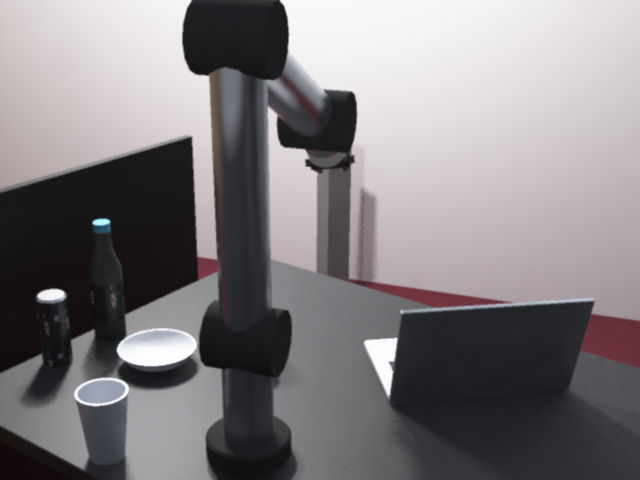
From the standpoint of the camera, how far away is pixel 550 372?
154.4cm

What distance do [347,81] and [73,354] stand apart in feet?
7.605

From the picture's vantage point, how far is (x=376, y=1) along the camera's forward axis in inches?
142.09

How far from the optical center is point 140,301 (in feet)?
7.078

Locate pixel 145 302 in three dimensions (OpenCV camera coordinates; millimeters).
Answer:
(-415, 149, 2172)

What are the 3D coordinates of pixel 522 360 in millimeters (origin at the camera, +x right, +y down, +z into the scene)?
(336, 200, 1516)

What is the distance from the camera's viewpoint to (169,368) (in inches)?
63.37

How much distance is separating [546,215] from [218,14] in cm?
276.7

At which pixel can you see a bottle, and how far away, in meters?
[106, 287], 1.695 meters

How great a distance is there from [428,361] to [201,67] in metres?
0.622

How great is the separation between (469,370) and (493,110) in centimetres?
226.1

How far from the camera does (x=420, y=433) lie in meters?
1.454

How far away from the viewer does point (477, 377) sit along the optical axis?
1.523 metres

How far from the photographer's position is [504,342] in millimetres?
1484

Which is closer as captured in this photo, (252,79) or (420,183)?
(252,79)

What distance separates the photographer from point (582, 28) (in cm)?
339.3

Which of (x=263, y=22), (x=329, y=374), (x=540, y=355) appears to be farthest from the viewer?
(x=329, y=374)

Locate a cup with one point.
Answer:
(103, 419)

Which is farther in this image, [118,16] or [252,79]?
[118,16]
